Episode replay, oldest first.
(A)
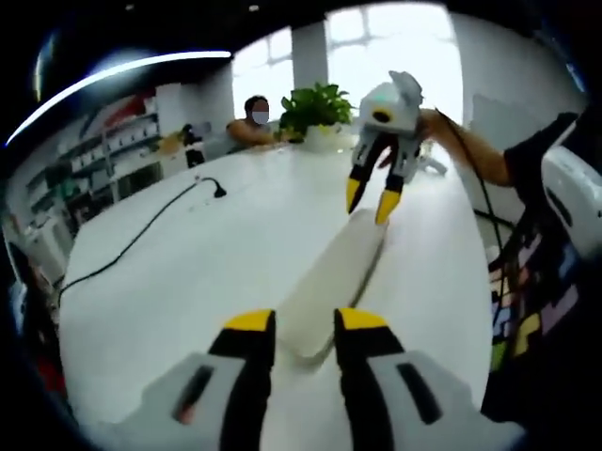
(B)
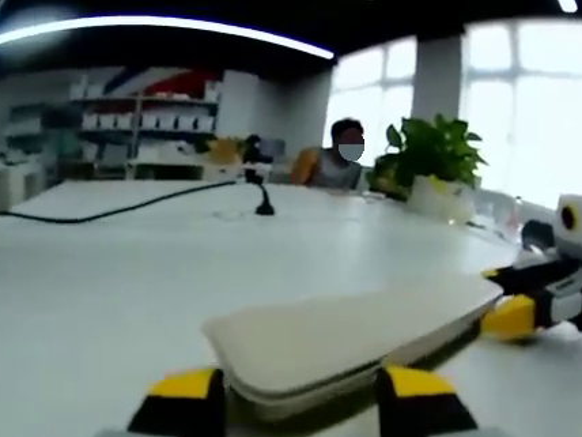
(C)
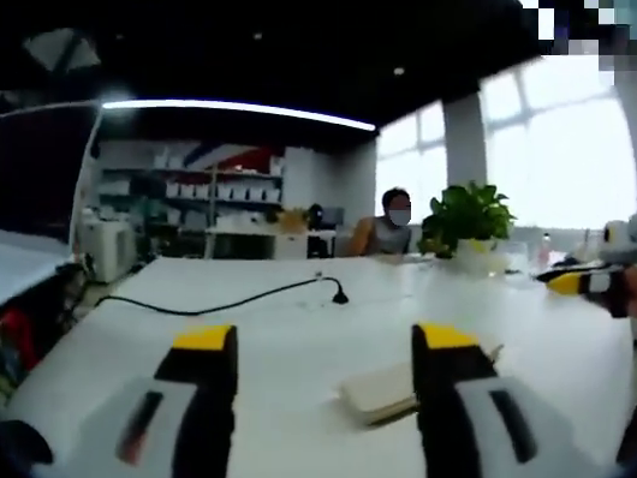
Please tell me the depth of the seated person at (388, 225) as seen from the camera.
186.8 centimetres.
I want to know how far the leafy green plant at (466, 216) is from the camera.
89.4 centimetres.
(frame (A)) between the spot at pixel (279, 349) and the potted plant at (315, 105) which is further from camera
The potted plant at (315, 105).
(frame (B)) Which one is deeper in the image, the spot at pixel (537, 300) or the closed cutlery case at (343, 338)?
The spot at pixel (537, 300).
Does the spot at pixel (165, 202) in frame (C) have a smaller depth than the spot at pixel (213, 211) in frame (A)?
Nope.
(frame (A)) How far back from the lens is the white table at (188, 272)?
24.2 centimetres.
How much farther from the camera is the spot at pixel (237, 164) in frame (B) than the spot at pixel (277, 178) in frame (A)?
242.7 centimetres.
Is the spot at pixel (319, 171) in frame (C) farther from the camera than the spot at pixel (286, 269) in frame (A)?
Yep.
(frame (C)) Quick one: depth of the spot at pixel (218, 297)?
54.0 centimetres.
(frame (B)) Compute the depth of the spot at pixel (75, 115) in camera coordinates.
357.7 centimetres.
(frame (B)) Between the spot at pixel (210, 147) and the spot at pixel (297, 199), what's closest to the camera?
The spot at pixel (297, 199).
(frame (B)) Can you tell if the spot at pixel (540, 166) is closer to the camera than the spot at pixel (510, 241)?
Nope.
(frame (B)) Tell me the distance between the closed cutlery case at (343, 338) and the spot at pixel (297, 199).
68.5 centimetres.
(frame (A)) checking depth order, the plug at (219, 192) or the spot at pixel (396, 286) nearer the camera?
The spot at pixel (396, 286).
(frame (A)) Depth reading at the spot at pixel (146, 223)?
38.7 centimetres.
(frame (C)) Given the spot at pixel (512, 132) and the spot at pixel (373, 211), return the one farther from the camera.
The spot at pixel (373, 211).
